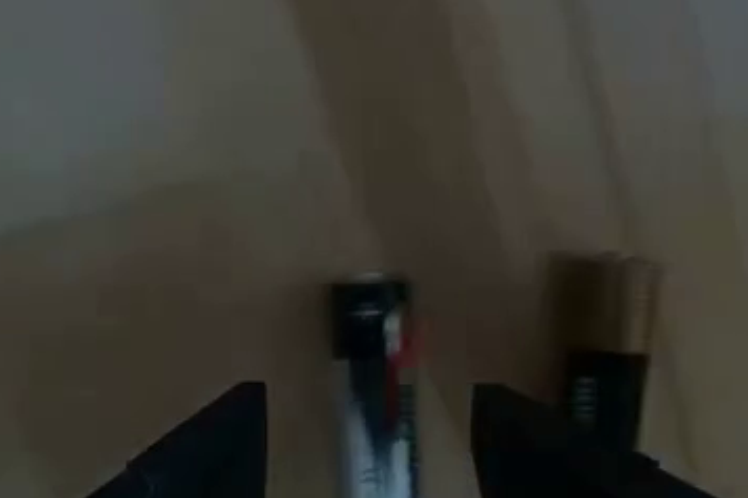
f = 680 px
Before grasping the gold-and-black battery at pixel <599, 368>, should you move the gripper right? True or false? True.
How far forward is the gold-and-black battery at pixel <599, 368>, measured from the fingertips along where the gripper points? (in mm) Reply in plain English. The forward offset of the gold-and-black battery at pixel <599, 368> from the gripper's fingertips along the tool axis is 14 millimetres.
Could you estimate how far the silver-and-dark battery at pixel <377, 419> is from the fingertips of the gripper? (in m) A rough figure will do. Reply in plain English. From the end effector fingertips to the silver-and-dark battery at pixel <377, 419> it is 0.01 metres.
